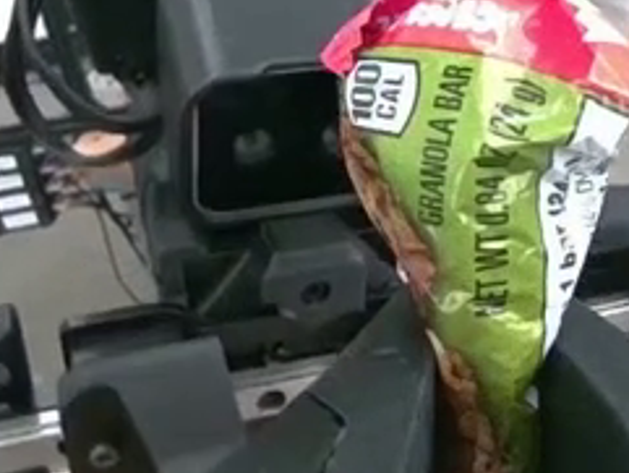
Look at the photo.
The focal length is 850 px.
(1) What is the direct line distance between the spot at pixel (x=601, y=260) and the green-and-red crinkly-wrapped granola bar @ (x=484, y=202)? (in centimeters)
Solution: Approximately 13.0 cm.
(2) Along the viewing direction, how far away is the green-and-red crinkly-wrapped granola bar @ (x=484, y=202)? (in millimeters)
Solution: Approximately 76 mm.
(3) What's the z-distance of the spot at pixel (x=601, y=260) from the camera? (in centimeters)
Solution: Approximately 19.4 cm.
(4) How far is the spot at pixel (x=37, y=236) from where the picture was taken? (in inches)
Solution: Approximately 131.2 in.
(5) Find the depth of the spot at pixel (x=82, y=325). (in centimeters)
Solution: Approximately 17.4 cm.
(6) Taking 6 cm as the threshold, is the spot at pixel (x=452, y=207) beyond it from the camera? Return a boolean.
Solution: True
